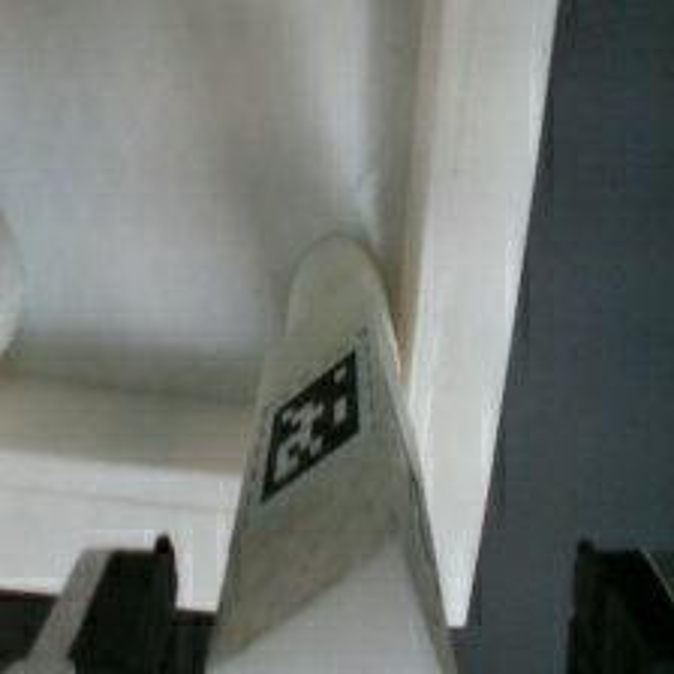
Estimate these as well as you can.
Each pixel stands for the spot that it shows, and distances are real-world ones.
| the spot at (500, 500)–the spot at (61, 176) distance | 15.9 centimeters |
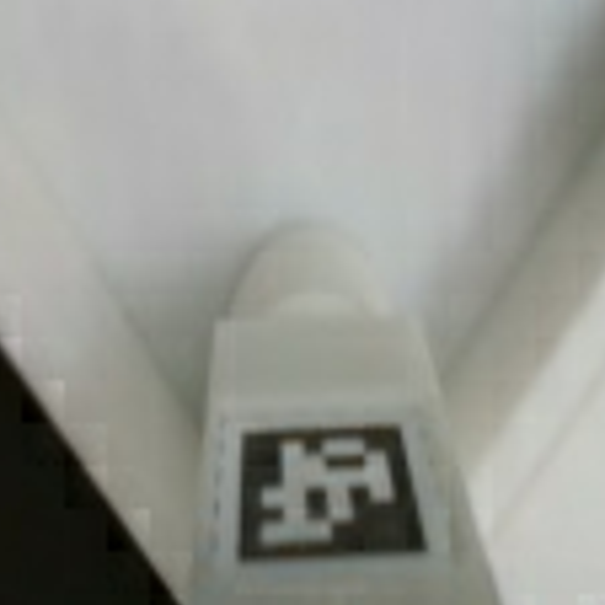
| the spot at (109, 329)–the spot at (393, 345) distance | 6.1 centimeters |
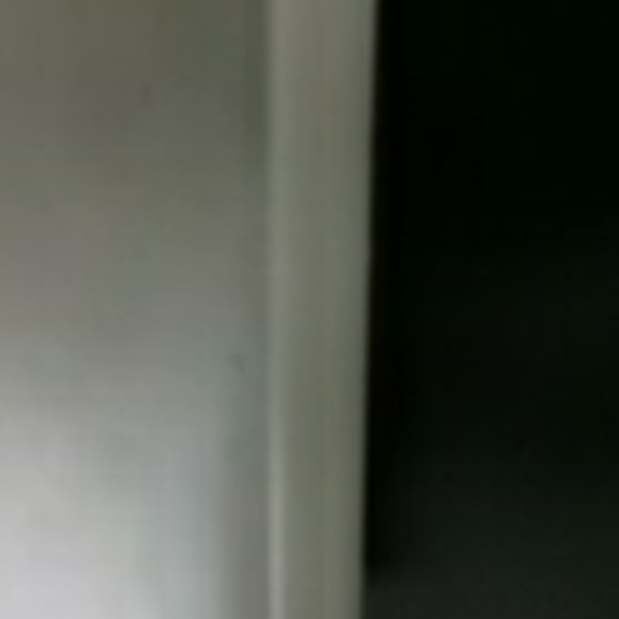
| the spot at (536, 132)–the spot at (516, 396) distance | 2.0 centimeters |
